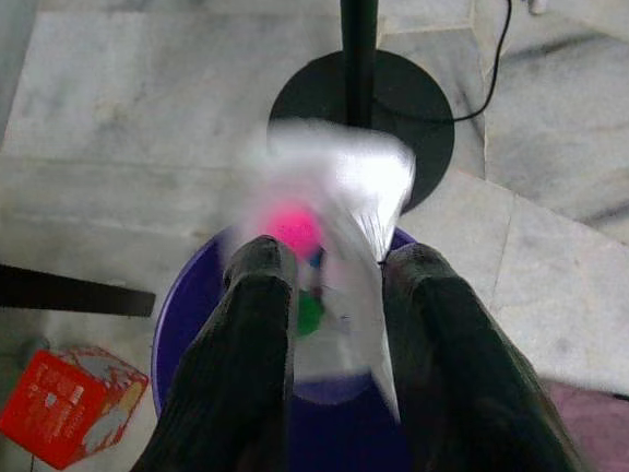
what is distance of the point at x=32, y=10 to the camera Close to 79.4cm.
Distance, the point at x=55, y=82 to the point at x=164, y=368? About 64.9cm, straight-line.
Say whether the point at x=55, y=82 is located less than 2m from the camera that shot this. Yes
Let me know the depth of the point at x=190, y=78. Around 74.0cm.
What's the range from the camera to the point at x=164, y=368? Approximately 36.2cm.
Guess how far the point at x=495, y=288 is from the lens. Approximately 64.2cm.
